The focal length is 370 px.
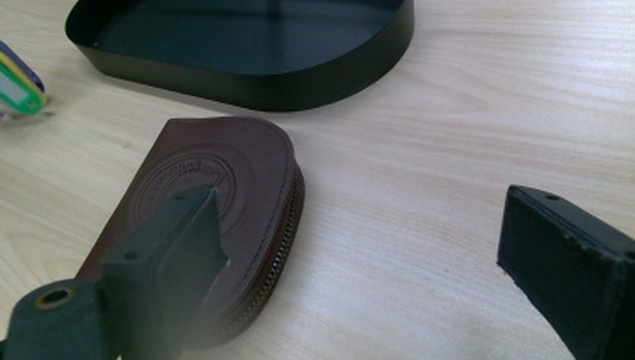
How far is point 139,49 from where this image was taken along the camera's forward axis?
31.3 cm

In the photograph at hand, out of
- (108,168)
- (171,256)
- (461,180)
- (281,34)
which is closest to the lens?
(171,256)

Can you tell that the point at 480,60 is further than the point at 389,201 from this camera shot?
Yes

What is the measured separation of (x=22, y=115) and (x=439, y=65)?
319 mm

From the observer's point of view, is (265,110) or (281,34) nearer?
(265,110)

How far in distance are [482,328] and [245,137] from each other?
133 mm

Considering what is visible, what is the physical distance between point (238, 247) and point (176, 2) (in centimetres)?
29.2

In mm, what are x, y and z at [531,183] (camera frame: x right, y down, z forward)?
(97, 2, 164)

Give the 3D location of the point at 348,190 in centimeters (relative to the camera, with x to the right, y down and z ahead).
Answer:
(1.6, 0.5, 18.5)

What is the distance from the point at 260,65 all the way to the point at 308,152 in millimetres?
90

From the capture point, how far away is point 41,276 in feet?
0.650

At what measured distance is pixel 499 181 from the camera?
0.168 m

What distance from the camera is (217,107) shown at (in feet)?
0.801

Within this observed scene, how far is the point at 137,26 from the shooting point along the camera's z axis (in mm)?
337

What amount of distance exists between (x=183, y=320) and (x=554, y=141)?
178 millimetres

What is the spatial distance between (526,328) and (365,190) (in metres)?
0.088

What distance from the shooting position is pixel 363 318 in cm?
14.8

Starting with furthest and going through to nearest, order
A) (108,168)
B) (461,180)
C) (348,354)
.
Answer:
(108,168) > (461,180) > (348,354)

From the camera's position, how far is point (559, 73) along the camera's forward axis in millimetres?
194

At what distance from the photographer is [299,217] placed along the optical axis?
17.8 cm

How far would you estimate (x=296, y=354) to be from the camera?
14.7cm

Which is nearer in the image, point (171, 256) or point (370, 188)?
point (171, 256)

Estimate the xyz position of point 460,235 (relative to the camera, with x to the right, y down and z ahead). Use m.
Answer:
(0.062, 0.024, 0.158)
